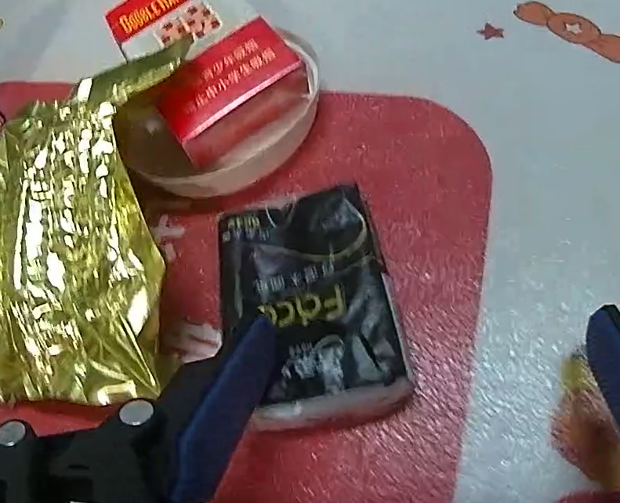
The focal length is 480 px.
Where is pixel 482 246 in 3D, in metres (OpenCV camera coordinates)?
(0.054, -0.001, 0.146)

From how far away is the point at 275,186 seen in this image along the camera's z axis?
0.177 metres

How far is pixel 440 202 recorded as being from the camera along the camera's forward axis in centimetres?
15.8

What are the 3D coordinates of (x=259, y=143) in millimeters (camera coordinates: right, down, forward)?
(-20, -39, 176)

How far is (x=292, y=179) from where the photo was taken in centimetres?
17.6

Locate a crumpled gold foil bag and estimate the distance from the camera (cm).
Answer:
[64, 237], 14.3 cm

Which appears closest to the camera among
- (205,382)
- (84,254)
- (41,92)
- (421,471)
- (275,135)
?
(205,382)

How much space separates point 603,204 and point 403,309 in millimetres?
78

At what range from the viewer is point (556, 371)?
0.122 m

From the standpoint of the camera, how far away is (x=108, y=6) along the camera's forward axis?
289 millimetres

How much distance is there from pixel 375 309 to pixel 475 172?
68mm

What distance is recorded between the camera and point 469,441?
0.120 metres

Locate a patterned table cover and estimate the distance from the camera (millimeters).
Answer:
[589,159], 151 millimeters

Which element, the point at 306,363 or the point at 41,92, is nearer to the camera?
the point at 306,363

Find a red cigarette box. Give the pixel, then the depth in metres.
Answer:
[213,65], 0.173 metres

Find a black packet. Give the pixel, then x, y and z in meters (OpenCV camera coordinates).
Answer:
(315, 300), at (0.001, 0.013, 0.131)

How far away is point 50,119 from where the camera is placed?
0.168 meters

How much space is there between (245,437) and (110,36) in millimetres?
249

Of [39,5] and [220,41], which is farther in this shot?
[39,5]

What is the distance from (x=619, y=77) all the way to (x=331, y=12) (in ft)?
0.477

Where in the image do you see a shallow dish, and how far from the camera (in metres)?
(276,159), 0.178 metres

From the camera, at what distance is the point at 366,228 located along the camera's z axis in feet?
0.456
